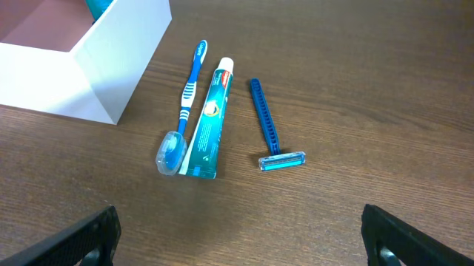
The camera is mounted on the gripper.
The depth of the blue razor near (280,161) is 9 inches.
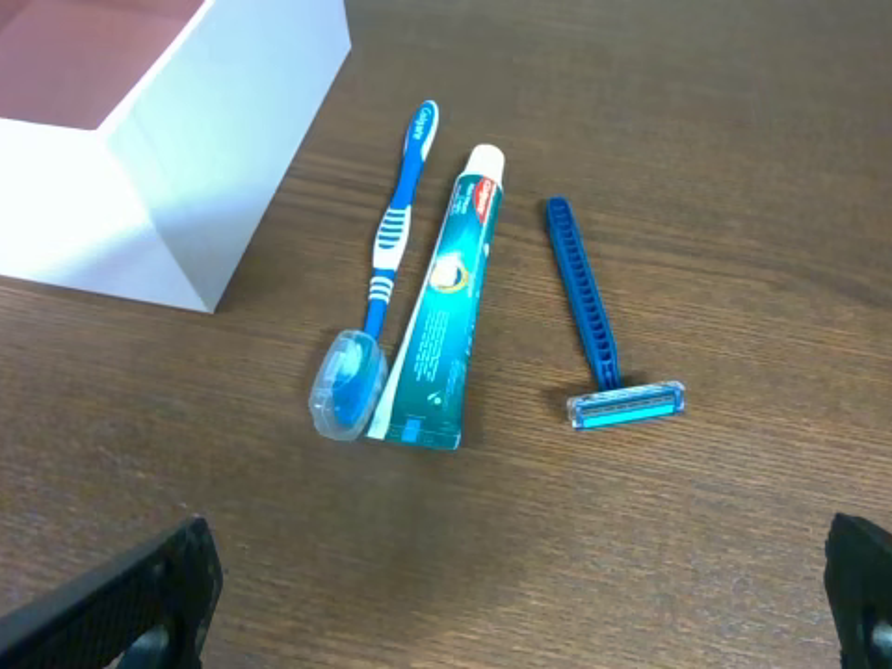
The depth of the toothpaste tube near (420,409) is 9 inches.
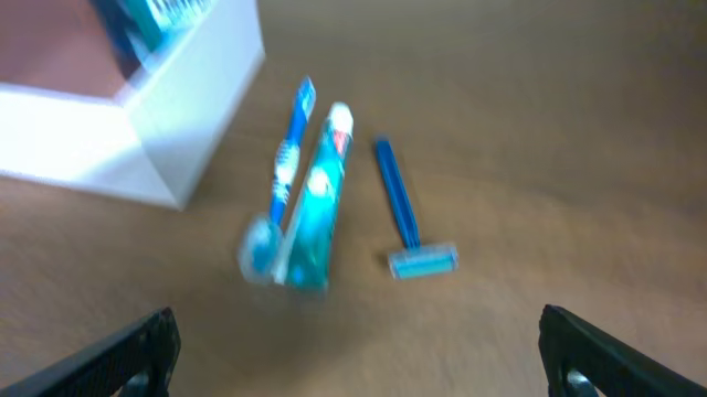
The depth of the blue razor near (433,259) is 9 inches.
